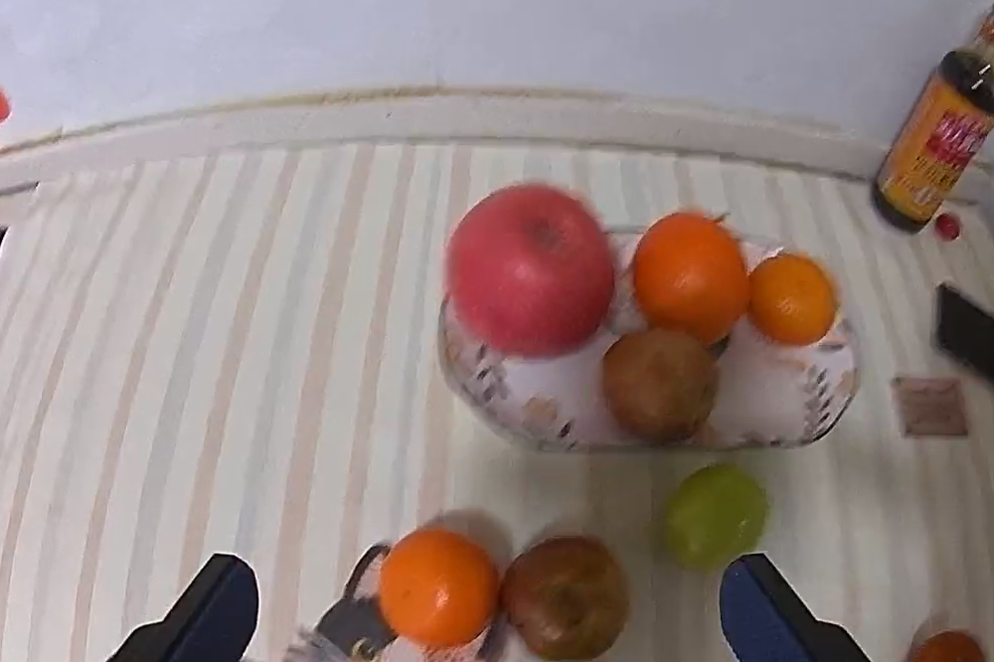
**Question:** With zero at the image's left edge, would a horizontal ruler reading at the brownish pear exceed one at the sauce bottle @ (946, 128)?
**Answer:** no

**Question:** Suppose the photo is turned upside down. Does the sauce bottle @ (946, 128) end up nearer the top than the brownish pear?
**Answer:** no

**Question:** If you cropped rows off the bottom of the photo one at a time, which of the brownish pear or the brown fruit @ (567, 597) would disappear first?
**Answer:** the brown fruit

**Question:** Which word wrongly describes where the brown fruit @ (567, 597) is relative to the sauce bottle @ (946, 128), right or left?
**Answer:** right

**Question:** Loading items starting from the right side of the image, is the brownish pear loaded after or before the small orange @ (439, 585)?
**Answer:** before

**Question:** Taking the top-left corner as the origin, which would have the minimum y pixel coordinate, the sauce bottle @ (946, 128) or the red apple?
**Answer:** the sauce bottle

